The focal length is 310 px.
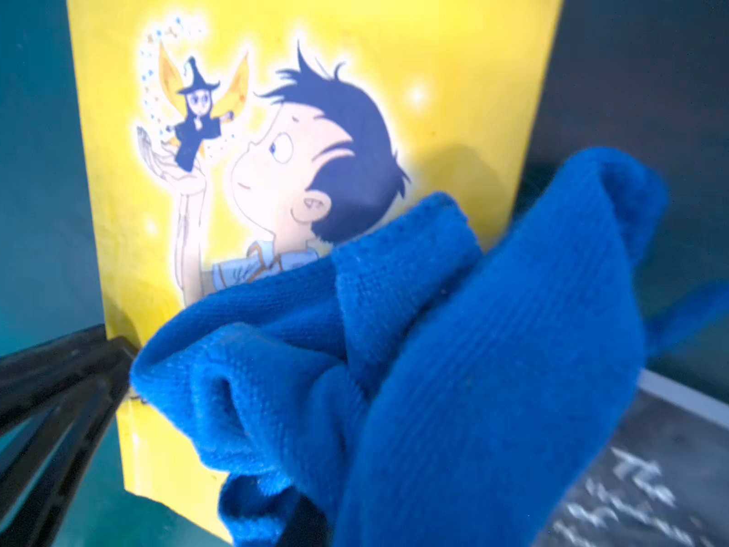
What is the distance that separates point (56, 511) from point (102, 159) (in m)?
0.12

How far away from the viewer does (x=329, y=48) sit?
0.257 feet

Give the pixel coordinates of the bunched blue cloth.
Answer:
[434, 354]

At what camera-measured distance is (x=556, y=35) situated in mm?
80

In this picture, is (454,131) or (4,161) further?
(4,161)

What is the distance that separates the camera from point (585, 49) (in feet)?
0.26

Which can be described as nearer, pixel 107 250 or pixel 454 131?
pixel 454 131

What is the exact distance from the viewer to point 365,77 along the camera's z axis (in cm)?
7.8

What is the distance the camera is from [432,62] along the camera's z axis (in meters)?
0.07

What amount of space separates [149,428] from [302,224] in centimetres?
12.1

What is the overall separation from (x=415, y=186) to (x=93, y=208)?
0.12 metres

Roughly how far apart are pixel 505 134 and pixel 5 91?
0.688 ft

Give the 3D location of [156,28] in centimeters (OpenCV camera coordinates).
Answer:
(-6.5, -7.1, 9.0)

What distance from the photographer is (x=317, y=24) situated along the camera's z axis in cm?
7.8

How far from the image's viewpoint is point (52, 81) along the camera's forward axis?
122 millimetres

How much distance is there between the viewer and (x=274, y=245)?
97mm

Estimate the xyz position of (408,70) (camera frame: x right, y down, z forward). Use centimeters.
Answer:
(1.1, -4.7, 7.6)
